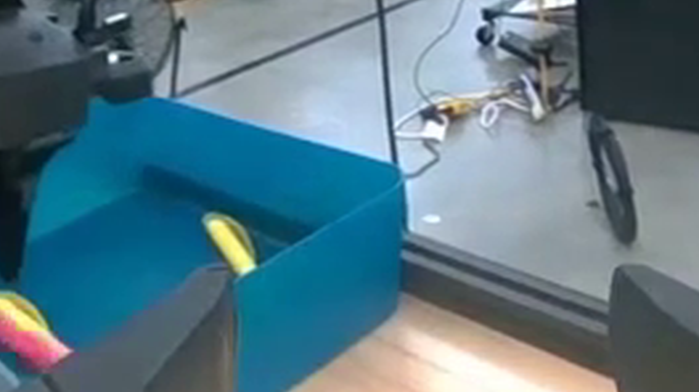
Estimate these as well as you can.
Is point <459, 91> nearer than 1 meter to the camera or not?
no
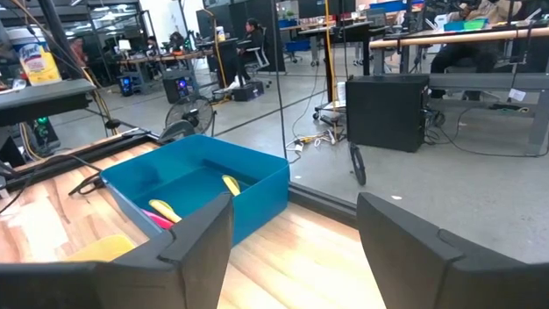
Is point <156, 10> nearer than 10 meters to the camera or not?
yes
